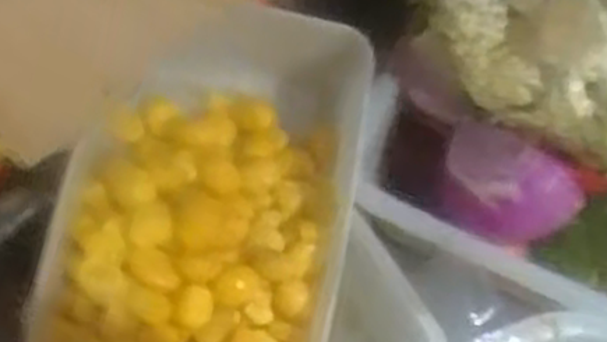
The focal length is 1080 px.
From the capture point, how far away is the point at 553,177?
692 mm

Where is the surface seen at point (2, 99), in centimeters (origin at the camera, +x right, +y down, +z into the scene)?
(-16.3, -3.9, 57.5)

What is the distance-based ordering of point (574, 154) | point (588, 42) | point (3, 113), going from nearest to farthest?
point (3, 113) < point (588, 42) < point (574, 154)

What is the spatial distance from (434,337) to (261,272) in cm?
11.1

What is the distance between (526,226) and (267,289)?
178 millimetres

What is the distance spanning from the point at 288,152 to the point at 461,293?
15.0 cm

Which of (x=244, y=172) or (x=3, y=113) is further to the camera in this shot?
(x=244, y=172)

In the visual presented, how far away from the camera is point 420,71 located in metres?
0.769

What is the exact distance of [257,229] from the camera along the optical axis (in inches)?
26.44

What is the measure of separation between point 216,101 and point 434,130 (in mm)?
162

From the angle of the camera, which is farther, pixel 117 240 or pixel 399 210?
pixel 399 210

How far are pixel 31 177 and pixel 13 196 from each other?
0.020 m

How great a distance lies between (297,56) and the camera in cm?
74.1

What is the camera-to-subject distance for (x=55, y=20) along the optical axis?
605mm

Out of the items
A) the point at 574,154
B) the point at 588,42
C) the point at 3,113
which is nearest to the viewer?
the point at 3,113

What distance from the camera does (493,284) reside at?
0.727m

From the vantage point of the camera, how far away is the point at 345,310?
73.6 centimetres

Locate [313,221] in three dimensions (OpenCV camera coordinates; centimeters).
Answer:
(0.6, 3.2, 68.1)

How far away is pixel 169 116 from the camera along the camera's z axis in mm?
752

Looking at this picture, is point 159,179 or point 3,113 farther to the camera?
point 159,179

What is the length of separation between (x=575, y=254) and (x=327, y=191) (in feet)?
0.557

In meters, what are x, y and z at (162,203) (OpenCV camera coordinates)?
(-0.088, 0.020, 0.669)

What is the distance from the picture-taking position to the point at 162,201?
0.670 meters
